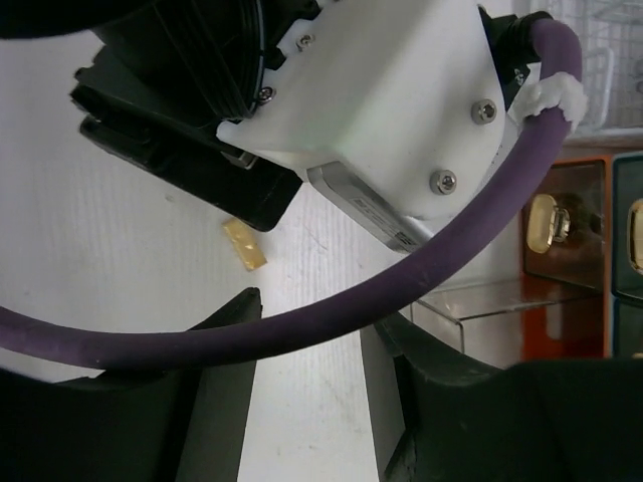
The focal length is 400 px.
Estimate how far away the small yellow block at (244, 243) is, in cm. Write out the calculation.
True span ≈ 3.2 cm
Edge pixels: (231, 219), (258, 267)
Apparent span = √((258 - 231)² + (267 - 219)²) = 55 px
Depth = focal length · true span / apparent span = 400 · 3.2 / 55 = 23.3 cm
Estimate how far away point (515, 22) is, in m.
0.086
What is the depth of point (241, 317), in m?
0.109
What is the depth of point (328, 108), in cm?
8.5
